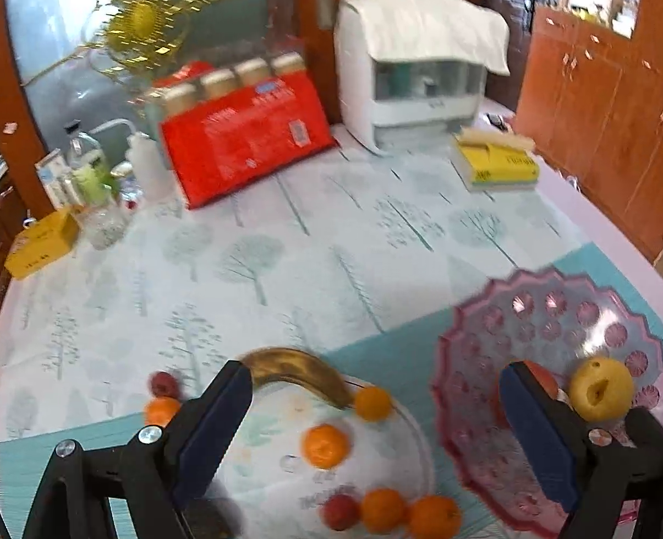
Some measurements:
> Where in the image do you see a white appliance, and how far from the camera (in millimeters)? Not visible? Then just say "null".
(418, 72), 484 mm
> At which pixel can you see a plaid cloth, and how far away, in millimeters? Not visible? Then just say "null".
null
> Depth estimate for the yellow box seen at (500, 165), please. Not visible? Then just say "null".
Approximately 473 mm.
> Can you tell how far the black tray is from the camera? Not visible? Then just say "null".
null
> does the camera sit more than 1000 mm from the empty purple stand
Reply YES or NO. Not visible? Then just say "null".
null
> distance from camera to pixel (429, 508)?
204 mm.
> Give the pixel coordinates of the red package. Not visible? Then just say "null".
(247, 143)
> Check whether the camera can see a white plate. Reply YES or NO.
YES
